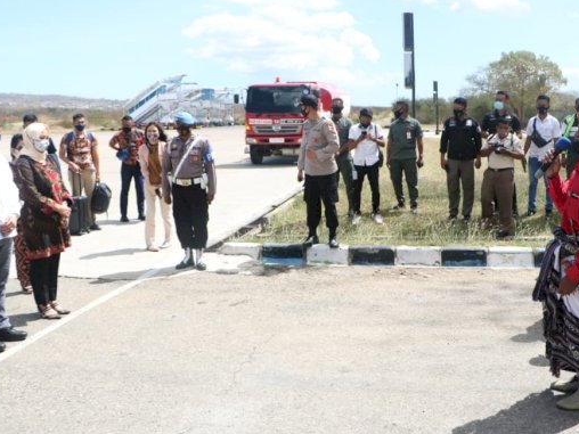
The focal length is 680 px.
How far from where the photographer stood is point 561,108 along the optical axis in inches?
1716

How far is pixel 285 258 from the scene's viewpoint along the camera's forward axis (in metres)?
8.30

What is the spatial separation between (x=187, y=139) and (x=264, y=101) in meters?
14.2

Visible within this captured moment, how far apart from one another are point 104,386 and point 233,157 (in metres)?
21.5

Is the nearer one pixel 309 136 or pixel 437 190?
pixel 309 136

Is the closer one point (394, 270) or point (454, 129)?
point (394, 270)

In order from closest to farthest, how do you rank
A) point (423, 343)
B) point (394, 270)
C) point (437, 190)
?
1. point (423, 343)
2. point (394, 270)
3. point (437, 190)

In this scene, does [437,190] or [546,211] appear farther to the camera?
[437,190]

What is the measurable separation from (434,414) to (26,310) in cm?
426

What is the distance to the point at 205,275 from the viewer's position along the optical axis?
781cm

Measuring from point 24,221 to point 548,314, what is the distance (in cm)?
456

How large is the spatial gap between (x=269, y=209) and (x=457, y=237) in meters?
3.85

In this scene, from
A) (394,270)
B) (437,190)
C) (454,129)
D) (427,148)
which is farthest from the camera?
(427,148)

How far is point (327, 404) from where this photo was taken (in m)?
4.33

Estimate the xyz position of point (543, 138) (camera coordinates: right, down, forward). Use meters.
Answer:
(3.90, -1.21, 10.24)

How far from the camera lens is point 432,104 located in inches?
2756

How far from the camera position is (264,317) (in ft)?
20.5

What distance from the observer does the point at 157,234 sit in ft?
34.4

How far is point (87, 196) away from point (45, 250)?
15.9 feet

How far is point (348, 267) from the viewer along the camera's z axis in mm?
8007

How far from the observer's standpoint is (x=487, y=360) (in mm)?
4952

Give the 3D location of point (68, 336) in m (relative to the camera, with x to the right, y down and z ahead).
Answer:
(-1.83, 0.99, 5.91)

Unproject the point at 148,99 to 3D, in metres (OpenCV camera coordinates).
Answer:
(-8.86, -7.44, 43.88)
